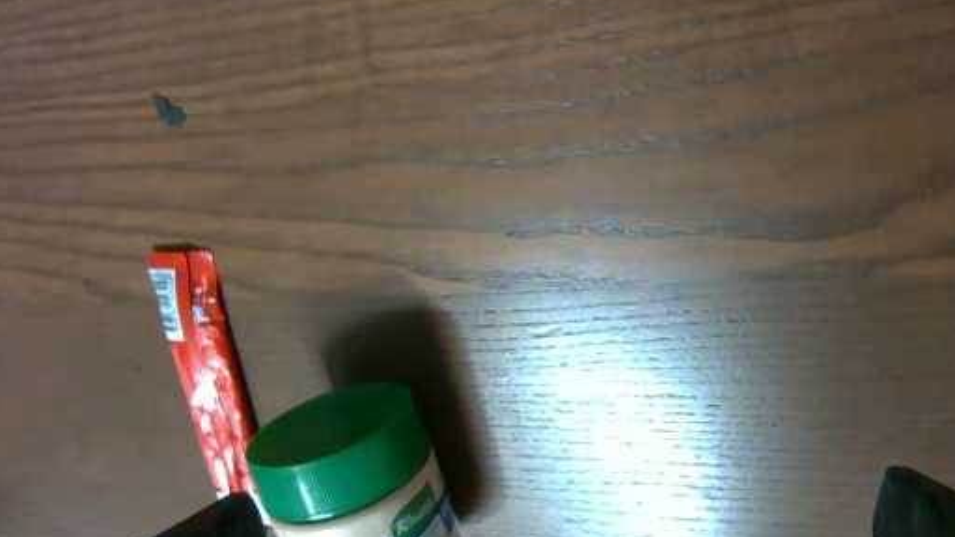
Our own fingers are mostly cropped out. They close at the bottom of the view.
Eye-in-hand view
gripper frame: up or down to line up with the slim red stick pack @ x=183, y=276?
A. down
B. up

A

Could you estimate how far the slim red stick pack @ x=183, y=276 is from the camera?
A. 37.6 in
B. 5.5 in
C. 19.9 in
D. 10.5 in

D

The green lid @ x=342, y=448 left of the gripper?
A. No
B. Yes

B

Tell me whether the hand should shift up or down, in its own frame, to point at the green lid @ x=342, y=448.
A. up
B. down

B

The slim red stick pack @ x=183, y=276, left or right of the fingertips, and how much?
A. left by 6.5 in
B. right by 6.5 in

A

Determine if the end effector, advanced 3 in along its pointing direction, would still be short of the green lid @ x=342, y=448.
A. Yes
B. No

A

